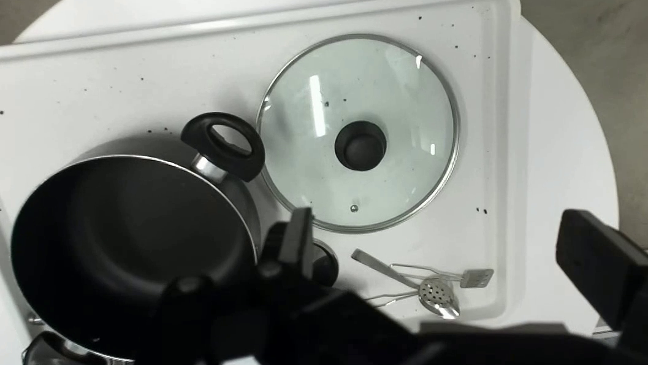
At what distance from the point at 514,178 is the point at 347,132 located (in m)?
0.23

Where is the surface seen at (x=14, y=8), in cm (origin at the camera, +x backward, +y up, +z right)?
(-119.7, 45.0, -79.5)

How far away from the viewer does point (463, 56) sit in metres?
0.51

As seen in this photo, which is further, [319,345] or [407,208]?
[407,208]

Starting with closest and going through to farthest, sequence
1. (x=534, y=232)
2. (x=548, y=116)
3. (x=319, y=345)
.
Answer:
(x=319, y=345), (x=548, y=116), (x=534, y=232)

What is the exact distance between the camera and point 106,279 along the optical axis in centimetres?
60.0

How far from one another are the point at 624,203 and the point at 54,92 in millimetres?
1604

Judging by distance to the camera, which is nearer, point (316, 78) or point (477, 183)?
point (316, 78)

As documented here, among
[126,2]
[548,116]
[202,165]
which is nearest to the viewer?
[202,165]

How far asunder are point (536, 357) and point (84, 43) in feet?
1.75

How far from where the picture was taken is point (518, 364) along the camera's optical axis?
8.6cm

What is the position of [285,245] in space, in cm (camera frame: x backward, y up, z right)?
(-13.1, -1.8, -1.1)

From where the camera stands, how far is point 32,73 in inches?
20.44

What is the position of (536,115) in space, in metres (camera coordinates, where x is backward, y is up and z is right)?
(-0.542, 0.083, 0.262)

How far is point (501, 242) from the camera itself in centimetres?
59.9

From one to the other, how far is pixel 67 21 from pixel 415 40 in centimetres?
38.4

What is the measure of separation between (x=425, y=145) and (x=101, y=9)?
396mm

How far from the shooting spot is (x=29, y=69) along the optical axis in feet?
1.70

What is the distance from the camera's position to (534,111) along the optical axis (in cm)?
54.0

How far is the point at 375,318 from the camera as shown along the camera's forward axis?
0.09 m

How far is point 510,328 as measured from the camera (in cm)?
65.7

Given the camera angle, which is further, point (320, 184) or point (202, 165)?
point (320, 184)

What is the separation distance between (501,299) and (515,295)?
0.02m
